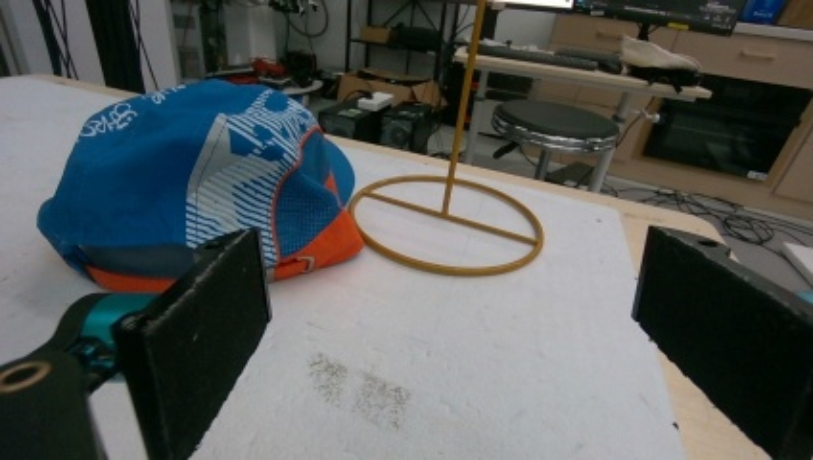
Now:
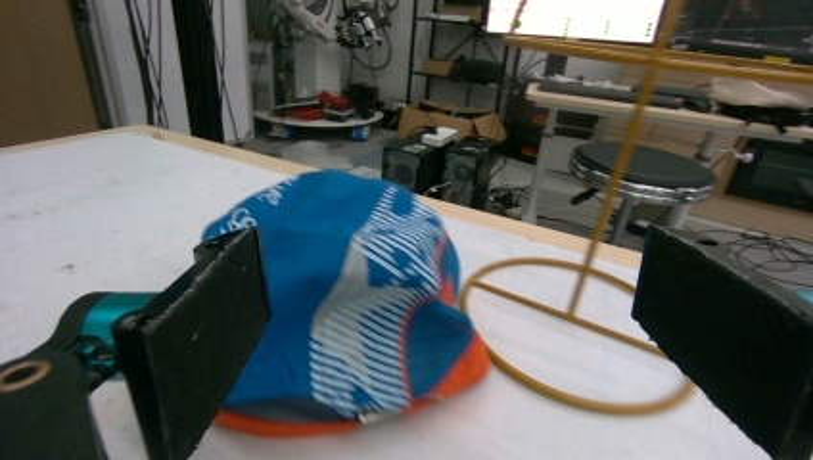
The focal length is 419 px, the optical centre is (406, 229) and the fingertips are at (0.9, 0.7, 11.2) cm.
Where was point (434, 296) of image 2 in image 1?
[295, 167]
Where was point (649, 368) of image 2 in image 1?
[502, 247]
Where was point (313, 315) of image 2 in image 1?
[188, 182]
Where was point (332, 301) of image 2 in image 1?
[201, 167]
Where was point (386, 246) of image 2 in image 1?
[249, 123]
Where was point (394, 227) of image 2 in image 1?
[264, 115]
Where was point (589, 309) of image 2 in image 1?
[462, 210]
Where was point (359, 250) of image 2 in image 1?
[223, 123]
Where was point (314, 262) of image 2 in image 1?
[180, 130]
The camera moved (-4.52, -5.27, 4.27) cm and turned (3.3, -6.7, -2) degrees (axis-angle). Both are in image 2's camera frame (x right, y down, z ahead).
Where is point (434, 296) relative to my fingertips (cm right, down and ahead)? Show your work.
In image 1: (295, 167)
Lens distortion: small
Without the rotation = (295, 167) rotated by (-3.3, 6.7, 2) degrees = (348, 190)
Parallax in y = 190 − 296 = -106 px
Pixels from centre = 190 − 229 = -39 px
Depth = (focal length × move down − pixels from centre × move ahead) / parallax = (419 × (-5.27) − (-39) × 4.27) / (-106) = (-2208.13 − (-166.53)) / (-106) = -2041.6 / (-106) = 19.3 cm
Right of the camera = (x − centre x) × depth / focal length = (434 − 406) × 19.3 / 419 = 1.3 cm
Down from the camera = (y − centre y) × depth / focal length = (296 − 229) × 19.3 / 419 = 3.1 cm
From the fingertips = (right, down, depth) − fingertips = (1.3, 3.1, 19.3) − (0.9, 0.7, 11.2) = (0.4, 2.4, 8.1) cm
Would closing now pinch that exact spot? no
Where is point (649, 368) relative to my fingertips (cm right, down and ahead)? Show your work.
In image 1: (502, 247)
Lens distortion: small
Without the rotation = (502, 247) rotated by (-3.3, 6.7, 2) degrees = (555, 277)
Parallax in x = 555 − 649 = -94 px
Pixels from centre = 555 − 406 = 149 px
Depth = (focal length × move right − pixels from centre × move ahead) / parallax = (419 × (-4.52) − 149 × 4.27) / (-94) = (-1893.88 − 636.23) / (-94) = -2530.11 / (-94) = 26.9 cm
Right of the camera ≈ 15.8 cm
Down from the camera ≈ 9.1 cm
From the fingertips = (right, down, depth) − fingertips = (15.8, 9.1, 26.9) − (0.9, 0.7, 11.2) = (14.9, 8.4, 15.7) cm
Would closing now pinch that exact spot? no
